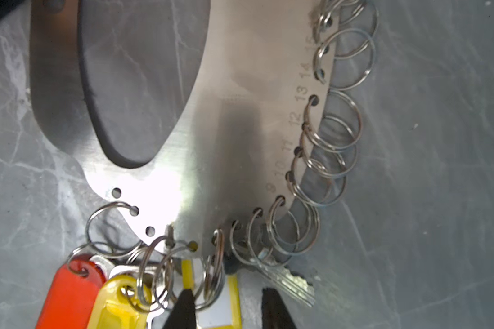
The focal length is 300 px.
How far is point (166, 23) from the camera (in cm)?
12.2
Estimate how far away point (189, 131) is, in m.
0.124
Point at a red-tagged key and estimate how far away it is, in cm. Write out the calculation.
Pixel: (66, 311)
Edges: (42, 307), (87, 323)
Apparent size = √((87 − 42)² + (323 − 307)²) = 48 px
Actual size ≈ 2.0 cm
Depth = focal length × actual size ÷ apparent size = 300 × 2.0 ÷ 48 = 12.5 cm
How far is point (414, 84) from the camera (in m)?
0.121
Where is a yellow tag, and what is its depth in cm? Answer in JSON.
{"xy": [117, 322], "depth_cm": 12.2}
